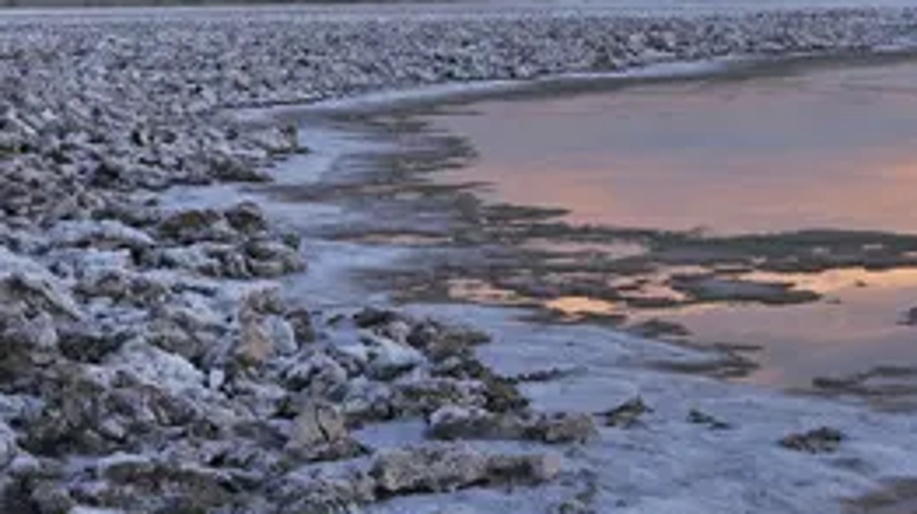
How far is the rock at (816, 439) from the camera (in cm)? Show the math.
Edges: (778, 444), (845, 437)
Actual size ≈ 33.9 cm
Size in the image = √((845 − 778)² + (444 − 437)²) = 67 px
Focal length ≈ 1600 px
Depth = focal length × actual size / size in the image = 1600 × 33.9 / 67 = 809.6 cm
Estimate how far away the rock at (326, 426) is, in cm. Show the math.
Edges: (286, 444), (357, 444)
Actual size ≈ 34.8 cm
Size in the image = 357 − 286 = 71 px
Depth = focal length × actual size / size in the image = 1600 × 34.8 / 71 = 784.2 cm
